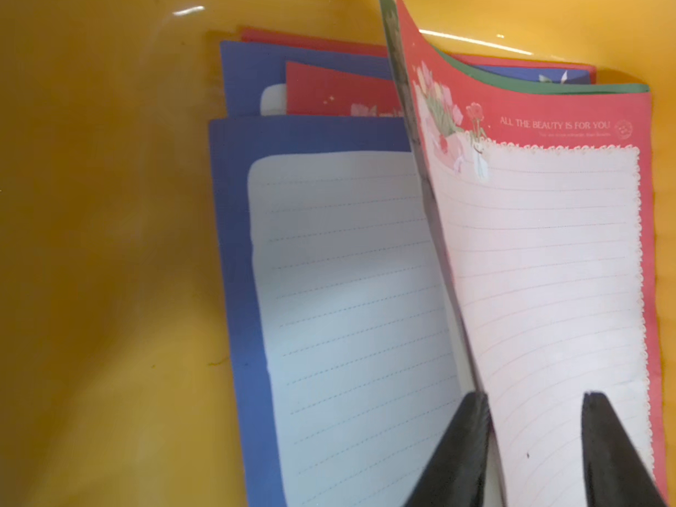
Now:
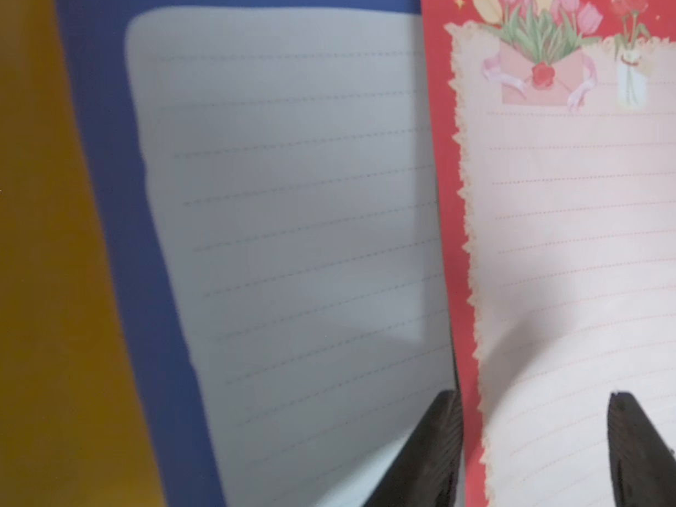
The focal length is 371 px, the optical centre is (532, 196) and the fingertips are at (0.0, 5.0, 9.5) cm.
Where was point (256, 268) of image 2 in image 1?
[310, 309]
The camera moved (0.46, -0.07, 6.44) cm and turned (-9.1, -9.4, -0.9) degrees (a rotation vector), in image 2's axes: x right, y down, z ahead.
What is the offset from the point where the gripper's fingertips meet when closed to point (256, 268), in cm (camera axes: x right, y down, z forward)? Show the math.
Same point in image 1: (310, 309)
Lens distortion: small
Corrected for the turn = (310, 309) rotated by (9.1, 9.4, 0.9) degrees = (390, 238)
Shift in x = 390 - 256 = 134 px
Pixels from centre = 390 - 532 = -142 px
Depth = (focal length * move right - pixels from centre * move ahead) / shift = (371 * 0.46 - (-142) * 6.44) / 134 = (170.66 - (-914.48)) / 134 = 1085.14 / 134 = 8.1 cm
Right of the camera = (x - centre x) * depth / focal length = (256 - 532) * 8.1 / 371 = -6.0 cm
Down from the camera = (y - centre y) * depth / focal length = (268 - 196) * 8.1 / 371 = 1.6 cm
From the fingertips = (right, down, depth) - fingertips = (-6.0, 1.6, 8.1) - (0.0, 5.0, 9.5) = (-6.0, -3.4, -1.4) cm
Between the fingers? no
